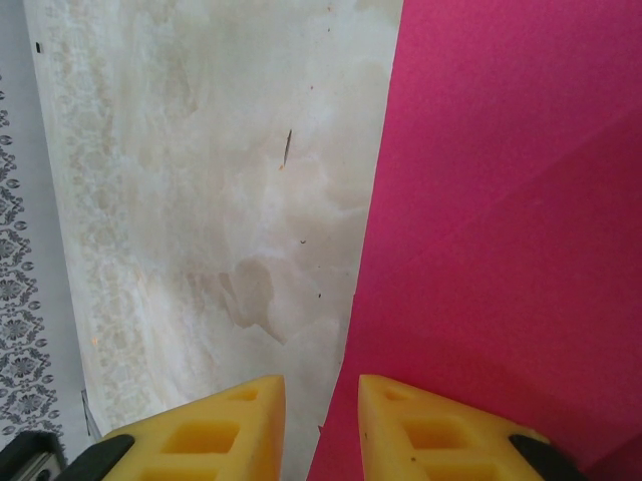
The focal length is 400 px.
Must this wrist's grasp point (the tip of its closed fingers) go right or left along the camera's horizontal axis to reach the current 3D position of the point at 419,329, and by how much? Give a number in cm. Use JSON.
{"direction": "right", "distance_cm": 1.9}

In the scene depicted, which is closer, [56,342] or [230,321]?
[230,321]

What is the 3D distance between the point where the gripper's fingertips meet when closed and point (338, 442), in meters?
0.024

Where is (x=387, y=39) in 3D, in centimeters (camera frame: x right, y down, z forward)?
(1.3, -4.2, 7.9)

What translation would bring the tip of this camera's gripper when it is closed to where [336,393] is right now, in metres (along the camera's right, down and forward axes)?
(0.003, 0.005, 0.013)

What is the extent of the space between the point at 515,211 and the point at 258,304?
94mm

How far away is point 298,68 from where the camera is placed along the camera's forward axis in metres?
0.101

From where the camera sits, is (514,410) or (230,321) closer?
(514,410)

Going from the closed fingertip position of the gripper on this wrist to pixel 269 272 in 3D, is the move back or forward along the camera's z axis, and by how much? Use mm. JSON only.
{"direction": "forward", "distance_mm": 34}

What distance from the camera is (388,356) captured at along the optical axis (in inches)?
3.43

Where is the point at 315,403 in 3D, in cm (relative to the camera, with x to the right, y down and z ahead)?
(-0.2, 4.8, 11.8)

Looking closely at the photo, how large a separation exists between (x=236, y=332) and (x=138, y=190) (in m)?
0.118

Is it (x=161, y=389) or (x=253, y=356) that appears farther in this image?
(x=161, y=389)

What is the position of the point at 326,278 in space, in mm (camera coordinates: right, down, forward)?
(1, 9, 105)

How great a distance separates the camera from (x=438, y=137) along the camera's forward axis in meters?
0.071

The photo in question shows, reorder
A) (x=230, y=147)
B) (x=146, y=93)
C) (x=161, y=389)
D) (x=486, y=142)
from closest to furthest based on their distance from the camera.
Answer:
(x=486, y=142) < (x=230, y=147) < (x=146, y=93) < (x=161, y=389)

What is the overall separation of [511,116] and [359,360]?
0.063 m

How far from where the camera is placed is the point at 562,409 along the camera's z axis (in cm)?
6.1

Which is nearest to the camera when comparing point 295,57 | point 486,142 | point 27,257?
point 486,142

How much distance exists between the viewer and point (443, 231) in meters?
0.072

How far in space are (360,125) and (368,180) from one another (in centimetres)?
1.2

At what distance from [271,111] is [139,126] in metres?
0.124

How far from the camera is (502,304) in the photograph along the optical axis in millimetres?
65

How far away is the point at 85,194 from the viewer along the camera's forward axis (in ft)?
1.140

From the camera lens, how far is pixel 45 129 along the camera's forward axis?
1.576 ft

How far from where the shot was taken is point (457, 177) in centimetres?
6.9

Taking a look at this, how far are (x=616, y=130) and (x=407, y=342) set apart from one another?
5.1 centimetres
